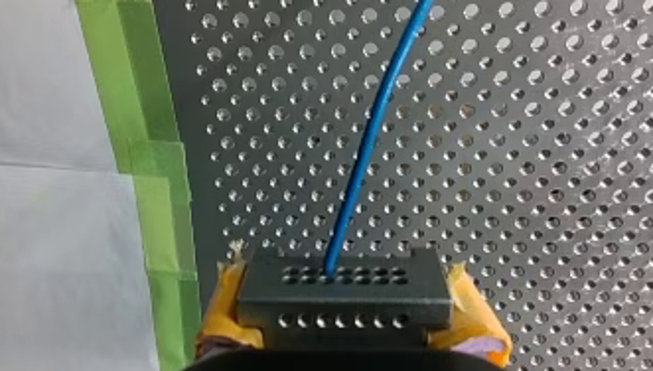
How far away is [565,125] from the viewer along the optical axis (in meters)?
0.373

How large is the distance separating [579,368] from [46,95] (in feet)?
1.432

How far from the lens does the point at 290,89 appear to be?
386 millimetres

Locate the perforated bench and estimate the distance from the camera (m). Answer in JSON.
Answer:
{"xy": [606, 147], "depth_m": 0.375}

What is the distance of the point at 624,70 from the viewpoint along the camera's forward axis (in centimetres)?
35.5

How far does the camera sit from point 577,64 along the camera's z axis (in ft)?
1.170

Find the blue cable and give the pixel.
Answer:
(379, 117)

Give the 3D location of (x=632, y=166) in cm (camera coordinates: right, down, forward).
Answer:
(19.6, -1.2, 37.9)

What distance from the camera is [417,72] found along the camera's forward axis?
0.371 m

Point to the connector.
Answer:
(344, 291)

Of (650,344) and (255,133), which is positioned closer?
(255,133)

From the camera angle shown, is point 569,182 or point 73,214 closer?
point 569,182

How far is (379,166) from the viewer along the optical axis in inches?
15.82

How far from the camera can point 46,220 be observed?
1.511ft

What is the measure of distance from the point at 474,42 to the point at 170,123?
0.206 m

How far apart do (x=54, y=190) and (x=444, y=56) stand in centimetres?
29.8

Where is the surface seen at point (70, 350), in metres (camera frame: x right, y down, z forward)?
(-0.225, 0.145, 0.524)

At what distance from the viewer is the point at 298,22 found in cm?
36.8

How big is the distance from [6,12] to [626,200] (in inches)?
16.58

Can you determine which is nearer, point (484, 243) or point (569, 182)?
point (569, 182)
